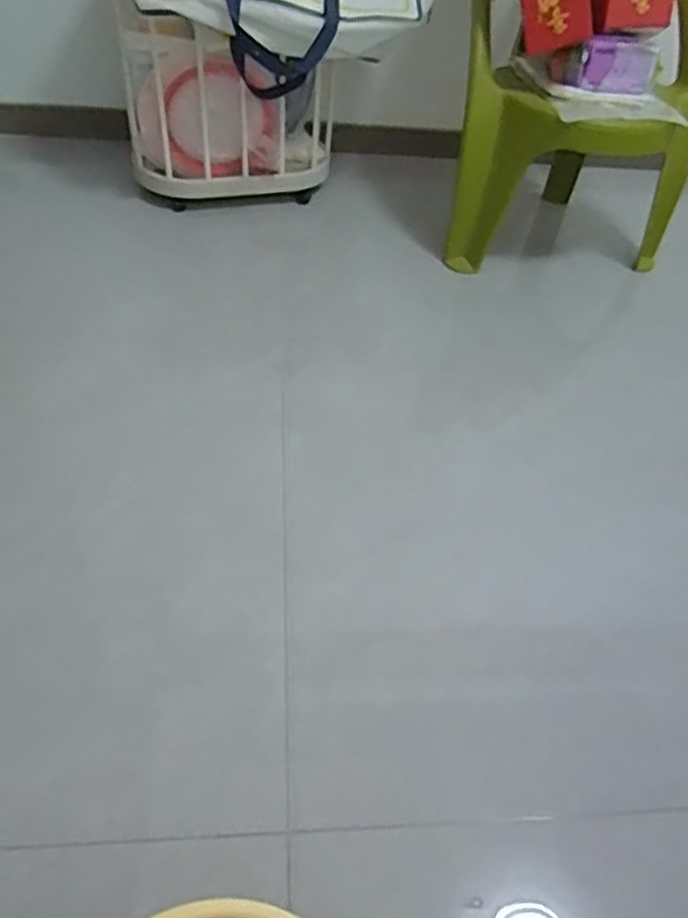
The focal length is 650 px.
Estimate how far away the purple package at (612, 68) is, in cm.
113.3
